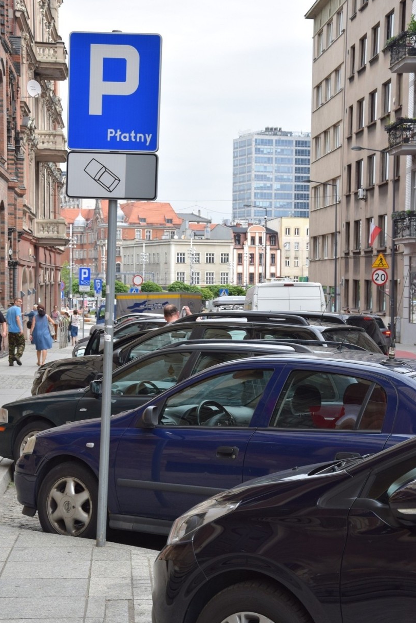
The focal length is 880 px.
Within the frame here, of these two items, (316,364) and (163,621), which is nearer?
(163,621)

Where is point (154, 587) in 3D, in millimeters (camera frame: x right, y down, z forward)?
(-235, 1221, 3872)

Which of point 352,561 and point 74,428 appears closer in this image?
point 352,561

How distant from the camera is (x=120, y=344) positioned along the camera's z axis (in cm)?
1324

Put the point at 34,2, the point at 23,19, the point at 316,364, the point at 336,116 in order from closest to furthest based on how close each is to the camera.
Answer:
the point at 316,364, the point at 23,19, the point at 34,2, the point at 336,116

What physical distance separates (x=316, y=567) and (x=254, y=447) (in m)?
2.53

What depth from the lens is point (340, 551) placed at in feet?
10.5

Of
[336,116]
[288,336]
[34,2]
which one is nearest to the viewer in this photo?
[288,336]

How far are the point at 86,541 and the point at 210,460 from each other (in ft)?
3.57

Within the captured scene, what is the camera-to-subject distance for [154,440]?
6200 mm

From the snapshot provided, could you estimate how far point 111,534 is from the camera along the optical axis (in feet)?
23.1

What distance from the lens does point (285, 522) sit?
338 centimetres

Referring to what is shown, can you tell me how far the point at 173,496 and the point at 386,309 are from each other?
39.5 m

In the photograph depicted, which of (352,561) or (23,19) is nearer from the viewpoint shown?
(352,561)

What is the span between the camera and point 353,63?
175 feet

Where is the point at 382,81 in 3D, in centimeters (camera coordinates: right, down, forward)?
(921, -1214, 4634)

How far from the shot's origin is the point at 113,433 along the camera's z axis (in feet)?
21.0

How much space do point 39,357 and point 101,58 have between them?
1779cm

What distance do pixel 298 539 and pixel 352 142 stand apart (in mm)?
51878

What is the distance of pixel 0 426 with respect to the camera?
30.3 ft

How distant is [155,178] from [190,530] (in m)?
2.78

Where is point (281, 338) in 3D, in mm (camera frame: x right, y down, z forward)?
(836, 312, 9933)

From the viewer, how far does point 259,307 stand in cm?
2247
